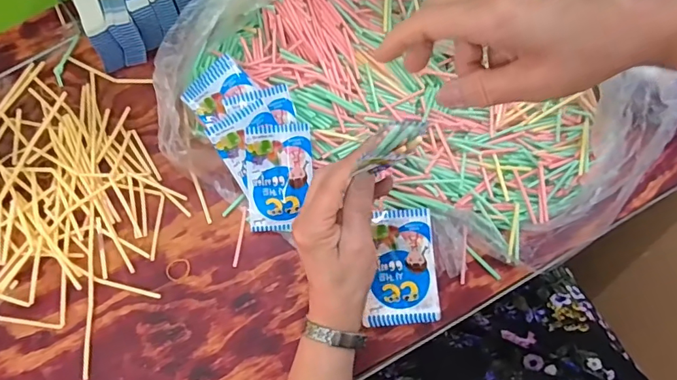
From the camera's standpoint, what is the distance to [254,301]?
1.540 feet

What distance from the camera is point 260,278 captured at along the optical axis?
1.560ft

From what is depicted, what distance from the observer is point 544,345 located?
0.502 m

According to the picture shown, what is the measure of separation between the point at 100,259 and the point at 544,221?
0.443 m

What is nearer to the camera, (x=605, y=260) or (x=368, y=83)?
(x=368, y=83)

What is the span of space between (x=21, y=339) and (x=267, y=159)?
0.287m

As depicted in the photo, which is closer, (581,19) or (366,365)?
(581,19)

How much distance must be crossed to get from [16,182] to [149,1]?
0.741 feet

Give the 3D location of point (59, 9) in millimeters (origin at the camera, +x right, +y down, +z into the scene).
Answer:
(-318, -206, 547)

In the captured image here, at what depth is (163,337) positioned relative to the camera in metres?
0.460

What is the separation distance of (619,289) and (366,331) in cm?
46.9

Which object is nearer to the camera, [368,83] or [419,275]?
[419,275]

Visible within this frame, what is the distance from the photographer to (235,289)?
471 mm

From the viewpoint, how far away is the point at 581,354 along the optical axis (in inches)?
19.28

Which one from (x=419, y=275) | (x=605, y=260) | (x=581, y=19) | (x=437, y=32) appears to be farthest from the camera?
(x=605, y=260)

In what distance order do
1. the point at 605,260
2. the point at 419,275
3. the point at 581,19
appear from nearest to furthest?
the point at 581,19
the point at 419,275
the point at 605,260

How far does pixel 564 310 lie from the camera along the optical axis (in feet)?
1.700

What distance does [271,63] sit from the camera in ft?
1.637

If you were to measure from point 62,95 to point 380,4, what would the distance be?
0.355 meters

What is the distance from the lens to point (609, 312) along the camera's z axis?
2.425 ft

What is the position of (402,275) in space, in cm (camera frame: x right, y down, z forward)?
(6.1, 8.2, 45.7)

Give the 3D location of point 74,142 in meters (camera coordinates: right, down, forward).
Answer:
(-0.273, -0.050, 0.495)

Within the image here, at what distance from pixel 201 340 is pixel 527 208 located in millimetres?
347
